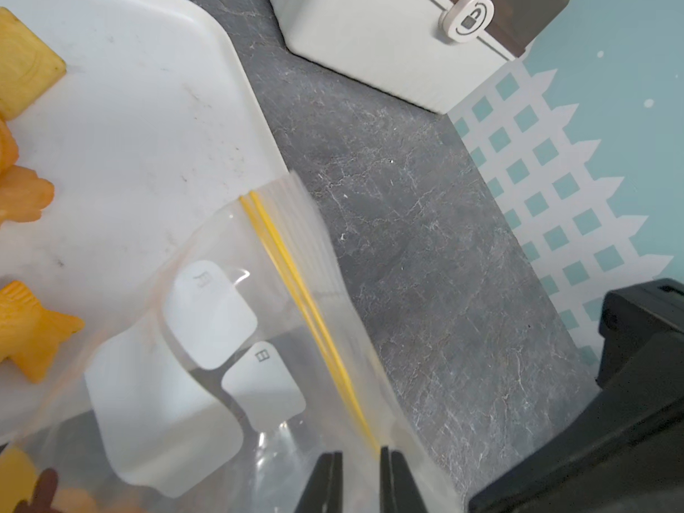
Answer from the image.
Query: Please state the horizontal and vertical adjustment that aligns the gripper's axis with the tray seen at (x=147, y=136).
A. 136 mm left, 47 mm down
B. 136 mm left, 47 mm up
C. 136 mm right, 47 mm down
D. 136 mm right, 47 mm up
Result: B
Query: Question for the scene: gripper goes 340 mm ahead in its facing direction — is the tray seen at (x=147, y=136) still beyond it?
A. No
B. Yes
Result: A
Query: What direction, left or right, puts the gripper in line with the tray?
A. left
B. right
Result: A
